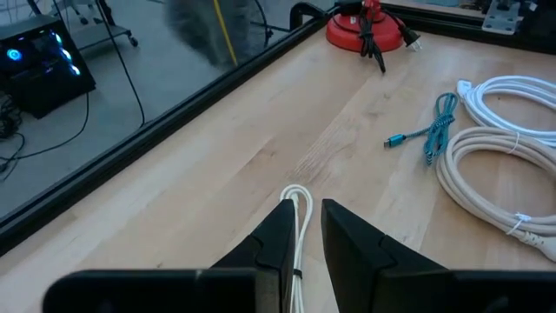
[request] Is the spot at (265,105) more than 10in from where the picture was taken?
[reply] Yes.
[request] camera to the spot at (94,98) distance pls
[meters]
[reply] I'd say 2.012m.
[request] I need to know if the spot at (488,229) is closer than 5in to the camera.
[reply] No.
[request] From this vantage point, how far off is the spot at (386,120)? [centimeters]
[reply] The camera is 36.3cm from the spot at (386,120).
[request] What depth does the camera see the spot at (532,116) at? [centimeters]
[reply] Close to 35.9cm.
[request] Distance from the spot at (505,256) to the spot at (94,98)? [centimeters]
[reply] approx 240.4cm
